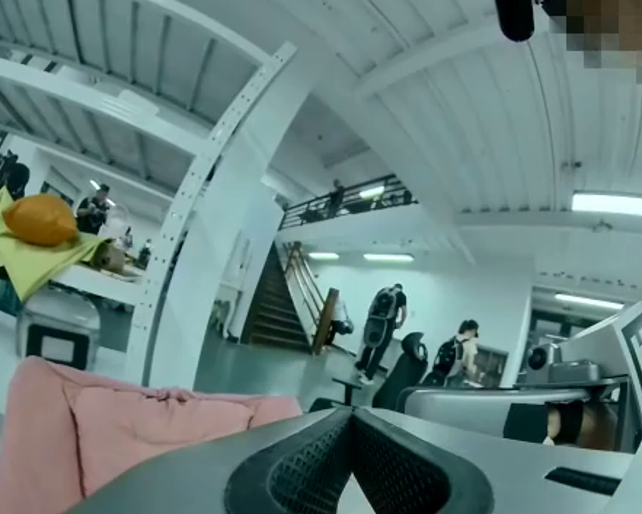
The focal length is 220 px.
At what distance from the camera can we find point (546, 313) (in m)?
3.11

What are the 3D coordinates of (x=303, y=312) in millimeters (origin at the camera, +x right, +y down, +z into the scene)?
(-343, 1040, 4089)

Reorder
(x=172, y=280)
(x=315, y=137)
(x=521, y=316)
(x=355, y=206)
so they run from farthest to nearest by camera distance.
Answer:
(x=355, y=206) > (x=315, y=137) > (x=521, y=316) > (x=172, y=280)

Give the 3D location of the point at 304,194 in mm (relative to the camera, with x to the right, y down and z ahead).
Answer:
(-381, -1469, 5228)

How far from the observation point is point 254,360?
2647 mm

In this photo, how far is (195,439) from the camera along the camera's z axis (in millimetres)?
318

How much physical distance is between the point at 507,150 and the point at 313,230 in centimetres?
385.0

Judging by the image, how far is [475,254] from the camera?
3123 mm

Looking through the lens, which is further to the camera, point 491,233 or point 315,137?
point 315,137

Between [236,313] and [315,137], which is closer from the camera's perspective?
[236,313]

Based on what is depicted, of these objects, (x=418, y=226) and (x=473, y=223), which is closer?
(x=473, y=223)

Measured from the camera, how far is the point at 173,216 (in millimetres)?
532

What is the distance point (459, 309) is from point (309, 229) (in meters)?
3.45

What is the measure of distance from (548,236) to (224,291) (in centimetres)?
428.3

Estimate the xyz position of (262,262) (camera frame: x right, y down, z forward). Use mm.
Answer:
(-830, 71, 3145)

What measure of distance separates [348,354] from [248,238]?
2774 millimetres

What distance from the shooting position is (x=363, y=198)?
13.885 ft

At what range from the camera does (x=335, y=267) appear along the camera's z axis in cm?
507.4

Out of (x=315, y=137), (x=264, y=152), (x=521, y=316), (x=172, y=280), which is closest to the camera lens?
(x=172, y=280)

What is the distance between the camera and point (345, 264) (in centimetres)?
505.7

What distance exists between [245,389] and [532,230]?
3767mm

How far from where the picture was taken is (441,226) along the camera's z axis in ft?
8.52

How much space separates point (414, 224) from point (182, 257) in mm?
3280
